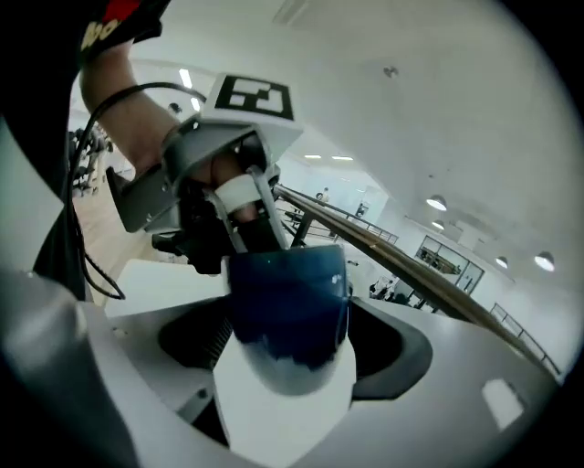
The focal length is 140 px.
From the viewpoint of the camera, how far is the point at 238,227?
0.259 ft

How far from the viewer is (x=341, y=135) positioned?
2.237m

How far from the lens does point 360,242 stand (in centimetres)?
50.6

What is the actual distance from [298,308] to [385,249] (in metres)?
0.470

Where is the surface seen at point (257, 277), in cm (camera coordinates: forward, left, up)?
(8.4, 2.1, -2.9)

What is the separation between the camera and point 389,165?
283.1 cm

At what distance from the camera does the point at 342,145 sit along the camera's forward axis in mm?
2436

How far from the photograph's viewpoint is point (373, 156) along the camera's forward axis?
2.646 m

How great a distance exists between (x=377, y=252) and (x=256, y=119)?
0.522 metres

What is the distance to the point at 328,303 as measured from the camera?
83 millimetres

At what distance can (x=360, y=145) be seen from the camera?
242.2 cm

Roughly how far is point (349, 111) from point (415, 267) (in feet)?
9.029

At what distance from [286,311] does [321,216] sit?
2.151ft

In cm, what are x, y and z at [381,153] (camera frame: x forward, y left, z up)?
(253.7, -205.2, 180.6)

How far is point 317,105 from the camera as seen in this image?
1754 millimetres

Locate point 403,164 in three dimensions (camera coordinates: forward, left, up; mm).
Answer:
(2744, -2887, 1740)
